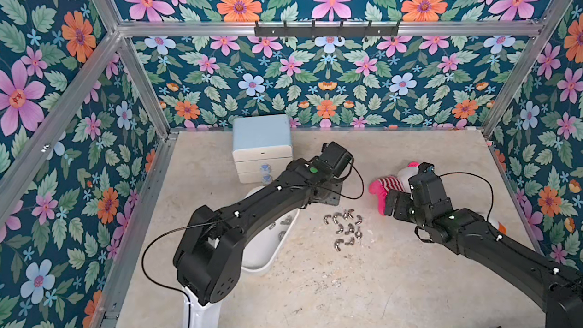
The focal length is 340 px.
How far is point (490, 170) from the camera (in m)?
1.124
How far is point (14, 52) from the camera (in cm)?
64.5
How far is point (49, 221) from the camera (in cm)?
74.6
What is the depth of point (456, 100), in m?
1.172
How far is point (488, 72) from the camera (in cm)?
108.7
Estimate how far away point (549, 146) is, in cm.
96.2
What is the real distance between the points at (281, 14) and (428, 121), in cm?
65.5
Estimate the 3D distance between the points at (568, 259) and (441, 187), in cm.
52.1
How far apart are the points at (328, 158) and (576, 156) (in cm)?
66.6
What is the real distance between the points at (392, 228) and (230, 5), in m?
0.766
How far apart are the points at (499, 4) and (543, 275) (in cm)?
75.7
